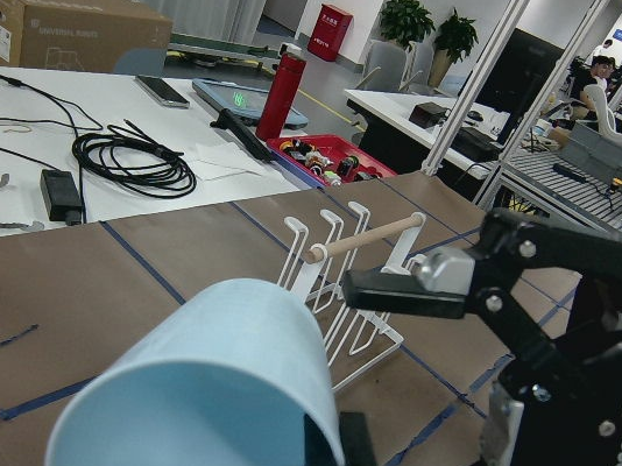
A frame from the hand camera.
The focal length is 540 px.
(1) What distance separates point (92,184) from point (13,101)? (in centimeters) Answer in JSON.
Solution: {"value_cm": 31.6}
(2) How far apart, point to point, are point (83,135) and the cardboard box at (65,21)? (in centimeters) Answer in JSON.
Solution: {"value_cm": 200.2}
